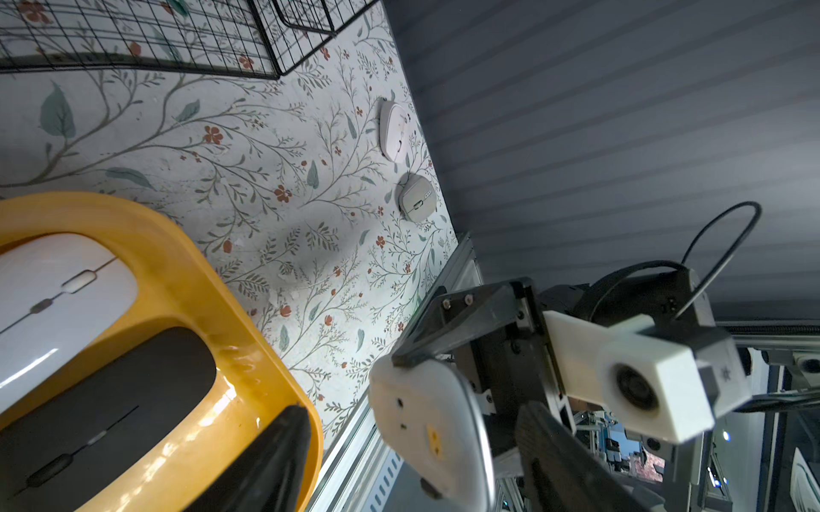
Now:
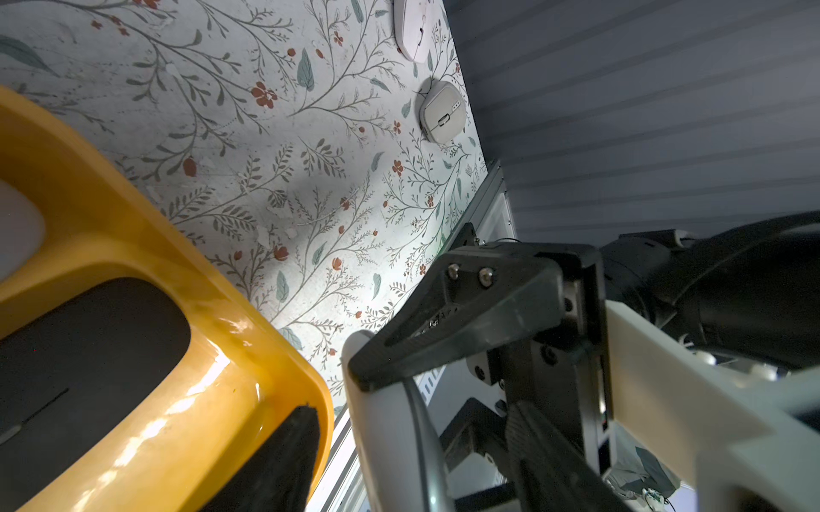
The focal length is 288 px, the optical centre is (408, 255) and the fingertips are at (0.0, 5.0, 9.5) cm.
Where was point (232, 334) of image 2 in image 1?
[246, 374]
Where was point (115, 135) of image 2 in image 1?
[183, 226]
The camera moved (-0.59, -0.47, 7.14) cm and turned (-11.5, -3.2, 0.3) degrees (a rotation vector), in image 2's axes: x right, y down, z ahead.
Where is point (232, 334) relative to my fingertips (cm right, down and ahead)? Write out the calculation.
Match in image 1: (246, 374)
Lens distortion: small
With the camera's turn undone = (246, 374) rotated by (11.5, 3.2, -0.3) degrees = (276, 309)
Disparity in x = 276 - 232 = 44 px
Pixels from centre = 276 - 408 = -132 px
Depth = (focal length * move right - pixels from centre * move ahead) / disparity = (288 * (-0.59) - (-132) * 7.14) / 44 = (-169.92 - (-942.48)) / 44 = 772.56 / 44 = 17.6 cm
Right of the camera: about -10.9 cm
Down from the camera: about 4.5 cm
From the fingertips = (right, down, depth) - fingertips = (-10.9, 4.5, 17.6) - (0.0, 5.0, 9.5) = (-10.9, -0.5, 8.1) cm
Would the fingertips close on that exact spot? no
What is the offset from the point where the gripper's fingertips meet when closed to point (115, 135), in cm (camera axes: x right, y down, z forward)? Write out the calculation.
Match in image 1: (183, 226)
Lens distortion: small
With the camera's turn undone = (183, 226) rotated by (11.5, 3.2, -0.3) degrees = (199, 169)
Disparity in x = 199 - 115 = 84 px
Pixels from centre = 199 - 408 = -209 px
Depth = (focal length * move right - pixels from centre * move ahead) / disparity = (288 * (-0.59) - (-209) * 7.14) / 84 = (-169.92 - (-1492.26)) / 84 = 1322.34 / 84 = 15.7 cm
Right of the camera: about -16.0 cm
Down from the camera: about -6.2 cm
From the fingertips = (right, down, depth) - fingertips = (-16.0, -6.2, 15.7) - (0.0, 5.0, 9.5) = (-16.0, -11.2, 6.2) cm
Would the fingertips close on that exact spot? no
